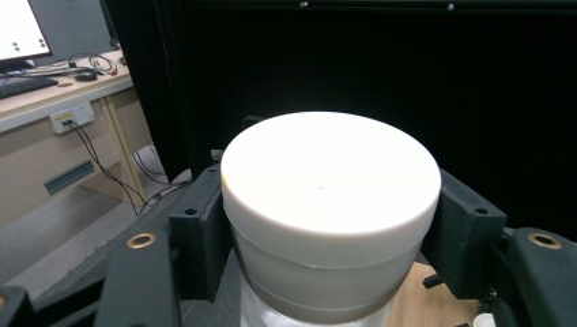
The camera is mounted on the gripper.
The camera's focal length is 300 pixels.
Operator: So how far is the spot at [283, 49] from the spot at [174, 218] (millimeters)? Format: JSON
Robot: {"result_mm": 1051}
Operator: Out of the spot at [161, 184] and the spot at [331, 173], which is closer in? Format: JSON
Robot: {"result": "spot at [331, 173]"}
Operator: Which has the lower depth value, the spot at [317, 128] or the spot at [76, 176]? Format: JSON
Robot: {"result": "spot at [317, 128]"}
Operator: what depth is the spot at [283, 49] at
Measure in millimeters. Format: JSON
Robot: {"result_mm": 1038}
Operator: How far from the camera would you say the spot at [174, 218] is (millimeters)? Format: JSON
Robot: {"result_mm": 72}
